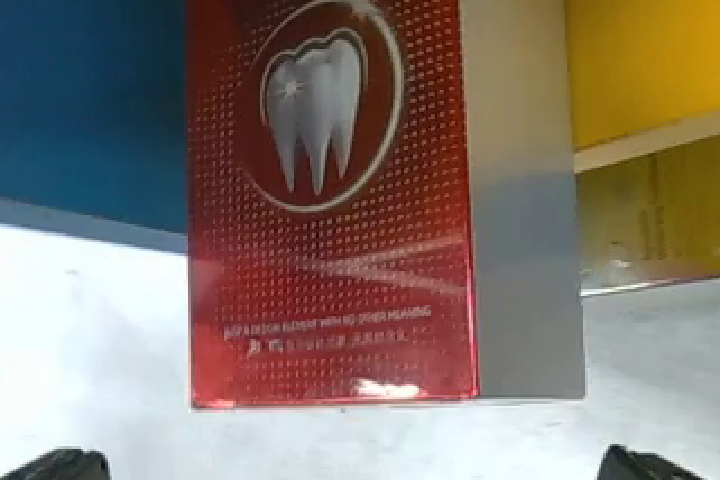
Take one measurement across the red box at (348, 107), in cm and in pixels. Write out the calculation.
Actual size ≈ 6.7 cm
Opposite edges: (188, 110), (567, 105)
Size in pixels = √((567 − 188)² + (110 − 105)²) = 379 px
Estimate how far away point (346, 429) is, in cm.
35.8
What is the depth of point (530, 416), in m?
0.31
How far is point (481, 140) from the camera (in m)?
0.13
